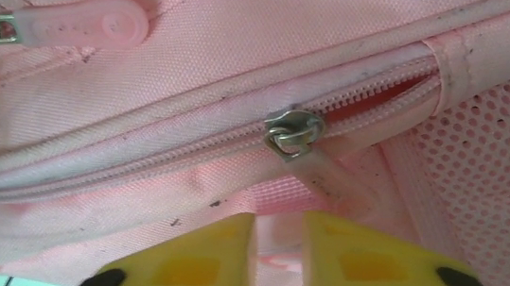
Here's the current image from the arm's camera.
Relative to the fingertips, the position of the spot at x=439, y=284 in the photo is lower.
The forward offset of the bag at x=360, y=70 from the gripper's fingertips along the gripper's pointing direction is 0.013m.
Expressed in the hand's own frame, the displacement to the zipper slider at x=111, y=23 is 0.044m to the left, 0.045m up and 0.028m forward.
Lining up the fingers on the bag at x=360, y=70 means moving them 0.019m to the right and 0.038m up.
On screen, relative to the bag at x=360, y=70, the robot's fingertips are lower.
